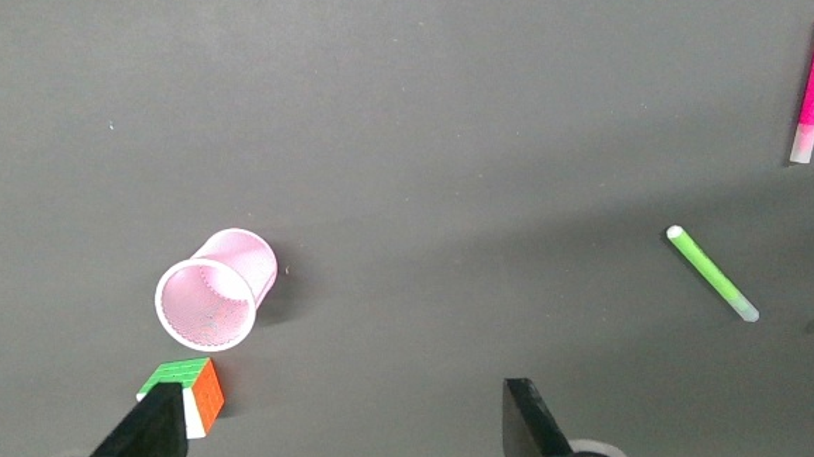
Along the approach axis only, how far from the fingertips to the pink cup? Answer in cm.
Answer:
36.6 cm
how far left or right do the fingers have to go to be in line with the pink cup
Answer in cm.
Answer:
15.8 cm left
